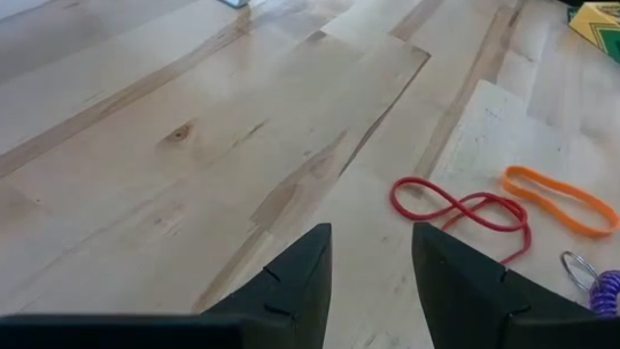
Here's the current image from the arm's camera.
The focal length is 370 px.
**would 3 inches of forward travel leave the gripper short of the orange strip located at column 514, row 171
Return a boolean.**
true

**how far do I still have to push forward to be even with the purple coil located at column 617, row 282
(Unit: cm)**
5.8

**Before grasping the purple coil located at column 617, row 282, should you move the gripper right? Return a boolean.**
true

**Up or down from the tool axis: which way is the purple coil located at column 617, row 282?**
down

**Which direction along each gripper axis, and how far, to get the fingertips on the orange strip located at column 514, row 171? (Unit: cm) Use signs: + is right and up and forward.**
[10.1, -2.6, 12.8]

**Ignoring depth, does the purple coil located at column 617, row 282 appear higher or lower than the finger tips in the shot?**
lower

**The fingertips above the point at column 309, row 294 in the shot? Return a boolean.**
true

